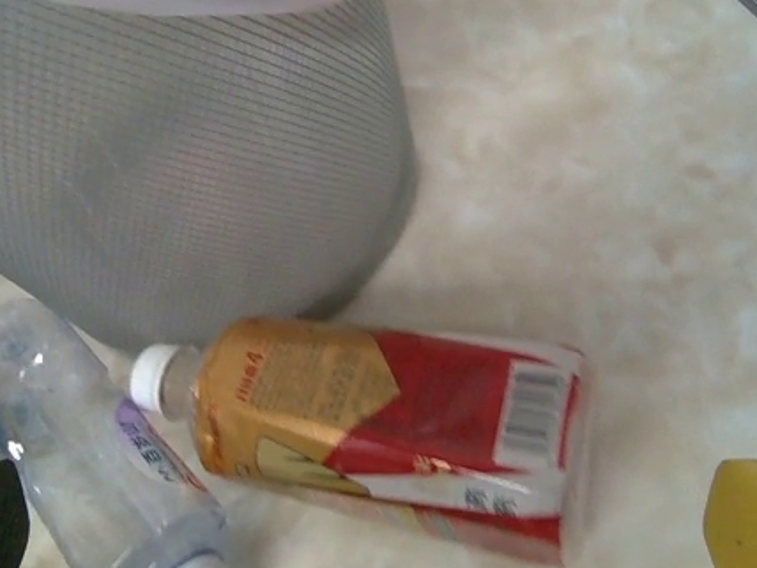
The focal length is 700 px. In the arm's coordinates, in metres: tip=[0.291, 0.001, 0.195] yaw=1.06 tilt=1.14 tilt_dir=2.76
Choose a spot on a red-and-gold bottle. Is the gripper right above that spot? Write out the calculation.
Red-and-gold bottle: at (397, 429)
Going straight down, the gripper lands: below the image
Error right in the image ≈ -0.023 m
Error up in the image ≈ 0.059 m
Image right, in the arm's axes = (cos(yaw), sin(yaw)) = (cos(1.06), sin(1.06)) = (0.489, 0.872)
Image up, in the arm's axes = (-sin(yaw), cos(yaw)) = (-0.872, 0.489)
Move = error right * image right + error up * image up = -0.023 * (0.489, 0.872) + 0.059 * (-0.872, 0.489) = (-0.063, 0.009) m
New position = tip + move = (0.291, 0.001) + (-0.063, 0.009) = (0.228, 0.010) m
Length of the move = sqrt((-0.063)^2 + 0.009^2) = 0.064 m
Lined up (within 0.02 m)? 0.064 >= 0.02, so no
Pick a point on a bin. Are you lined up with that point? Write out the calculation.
Bin: at (96, 154)
Going straight down, the gripper lands: below the image
Error right in the image ≈ -0.094 m
Error up in the image ≈ 0.123 m
Image right, in the arm's axes = (cos(yaw), sin(yaw)) = (cos(1.06), sin(1.06)) = (0.489, 0.872)
Image up, in the arm's axes = (-sin(yaw), cos(yaw)) = (-0.872, 0.489)
Move = error right * image right + error up * image up = -0.094 * (0.489, 0.872) + 0.123 * (-0.872, 0.489) = (-0.153, -0.022) m
New position = tip + move = (0.291, 0.001) + (-0.153, -0.022) = (0.138, -0.021) m
Length of the move = sqrt((-0.153)^2 + (-0.022)^2) = 0.155 m
Lined up (within 0.02 m)? 0.155 >= 0.02, so no
